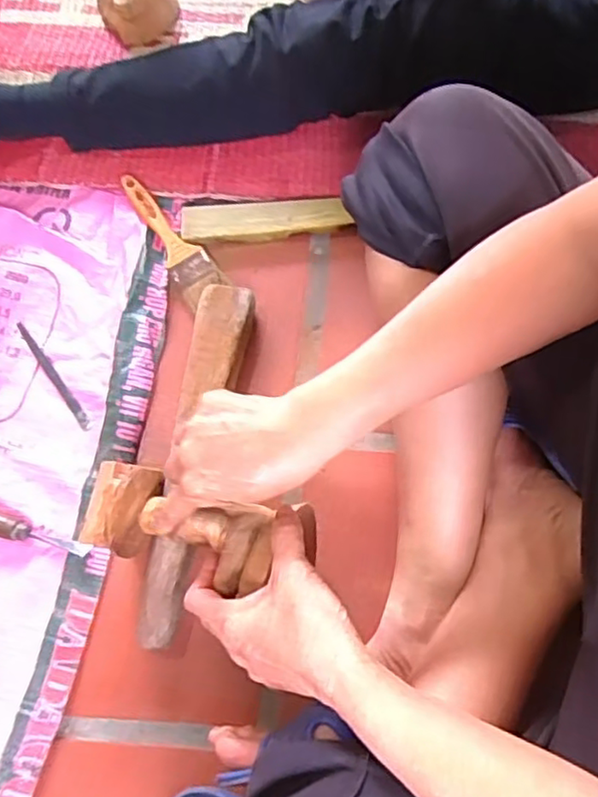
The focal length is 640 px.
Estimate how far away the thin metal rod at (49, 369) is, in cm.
63.7
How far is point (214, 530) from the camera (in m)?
0.487
